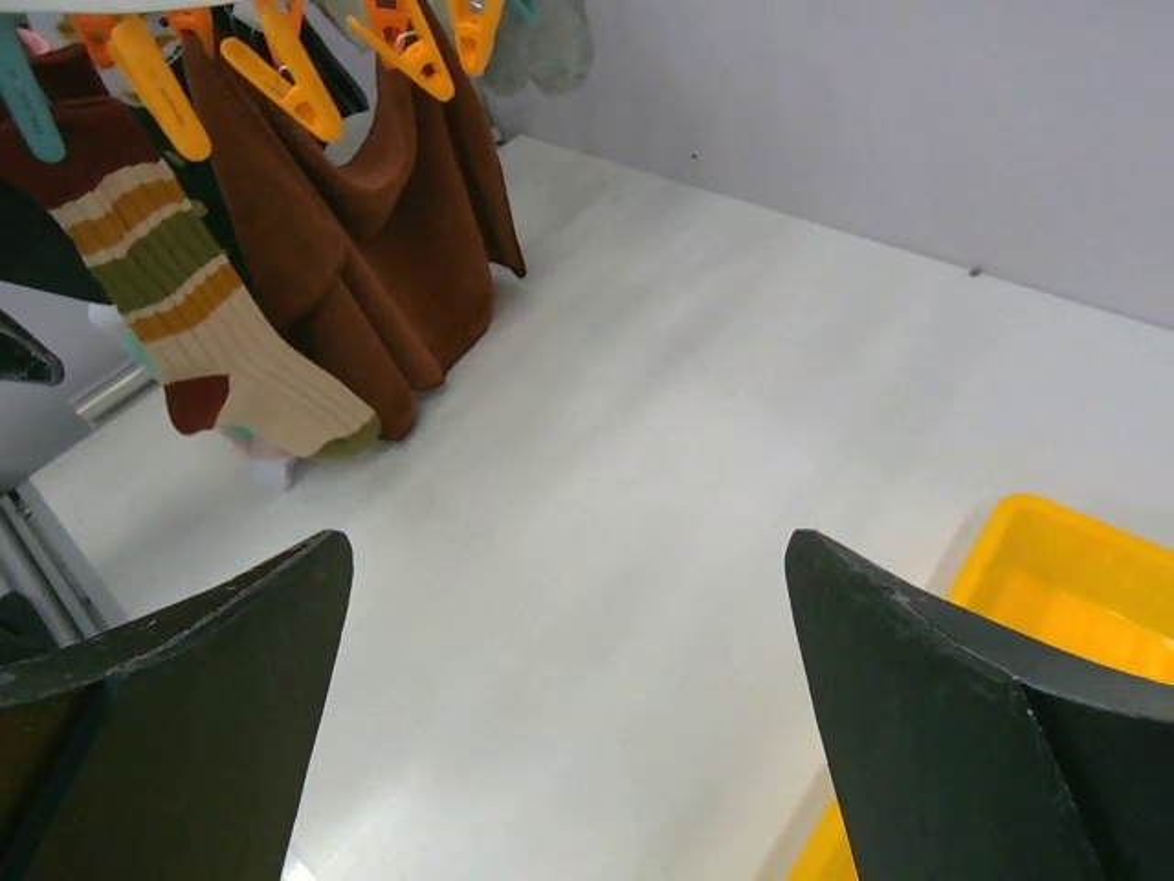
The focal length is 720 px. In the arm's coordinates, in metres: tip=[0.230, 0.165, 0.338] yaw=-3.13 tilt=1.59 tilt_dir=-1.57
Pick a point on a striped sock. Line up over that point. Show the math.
Striped sock: pixel (116, 197)
Where the gripper would land: (672, 873)
Gap right in the picture ≈ -0.248 m
Gap up in the picture ≈ 0.261 m
Picture right, in the arm's axes = (cos(yaw), sin(yaw)) = (cos(-3.13), sin(-3.13)) = (-1.000, -0.012)
Picture up, in the arm's axes = (-sin(yaw), cos(yaw)) = (0.012, -1.000)
Move = gap right × picture right + gap up × picture up = -0.248 × (-1.000, -0.012) + 0.261 × (0.012, -1.000) = (0.251, -0.258) m
New position = tip + move = (0.230, 0.165) + (0.251, -0.258) = (0.481, -0.093) m
Distance to move = √(0.251² + (-0.258)²) = 0.360 m
Lined up to begin with (within 0.02 m)? 0.360 ≥ 0.02, so no
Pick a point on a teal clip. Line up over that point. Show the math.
Teal clip: pixel (50, 147)
Where the gripper would land: (672, 873)
Gap right in the picture ≈ -0.257 m
Gap up in the picture ≈ 0.254 m
Picture right, in the arm's axes = (cos(yaw), sin(yaw)) = (cos(-3.13), sin(-3.13)) = (-1.000, -0.012)
Picture up, in the arm's axes = (-sin(yaw), cos(yaw)) = (0.012, -1.000)
Move = gap right × picture right + gap up × picture up = -0.257 × (-1.000, -0.012) + 0.254 × (0.012, -1.000) = (0.260, -0.251) m
New position = tip + move = (0.230, 0.165) + (0.260, -0.251) = (0.490, -0.086) m
Distance to move = √(0.260² + (-0.251)²) = 0.361 m
Lined up to begin with (within 0.02 m)? 0.361 ≥ 0.02, so no
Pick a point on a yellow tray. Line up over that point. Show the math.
Yellow tray: pixel (1053, 573)
Where the gripper would land: (672, 873)
Gap right in the picture ≈ 0.256 m
Gap up in the picture ≈ 0.152 m
Picture right, in the arm's axes = (cos(yaw), sin(yaw)) = (cos(-3.13), sin(-3.13)) = (-1.000, -0.012)
Picture up, in the arm's axes = (-sin(yaw), cos(yaw)) = (0.012, -1.000)
Move = gap right × picture right + gap up × picture up = 0.256 × (-1.000, -0.012) + 0.152 × (0.012, -1.000) = (-0.254, -0.155) m
New position = tip + move = (0.230, 0.165) + (-0.254, -0.155) = (-0.024, 0.010) m
Distance to move = √((-0.254)² + (-0.155)²) = 0.298 m
Lined up to begin with (within 0.02 m)? 0.298 ≥ 0.02, so no
